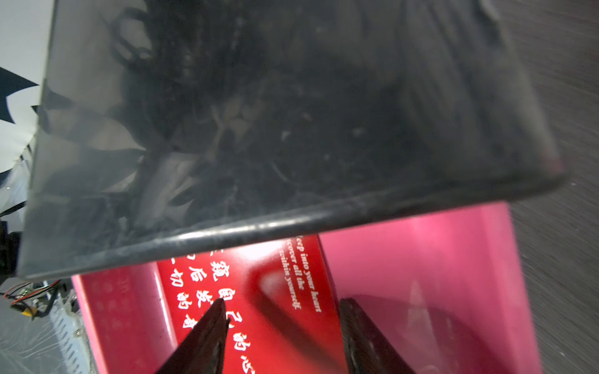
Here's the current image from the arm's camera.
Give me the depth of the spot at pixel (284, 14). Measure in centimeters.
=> 6.0 centimeters
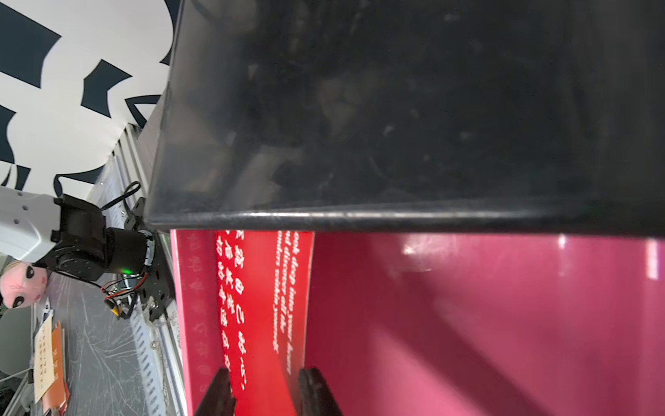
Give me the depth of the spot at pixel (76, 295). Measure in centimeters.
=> 55.7 centimeters
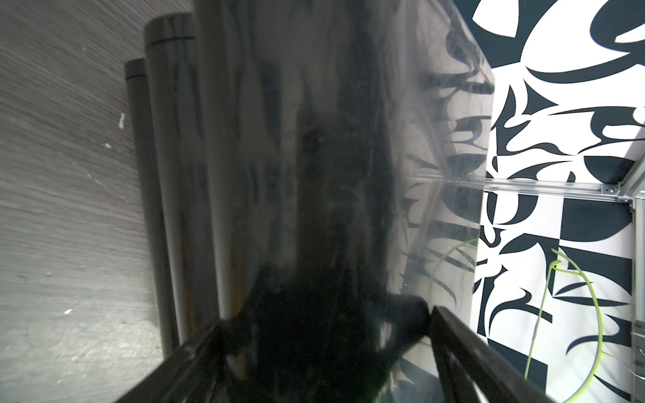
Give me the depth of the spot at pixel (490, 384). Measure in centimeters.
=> 5.8 centimeters
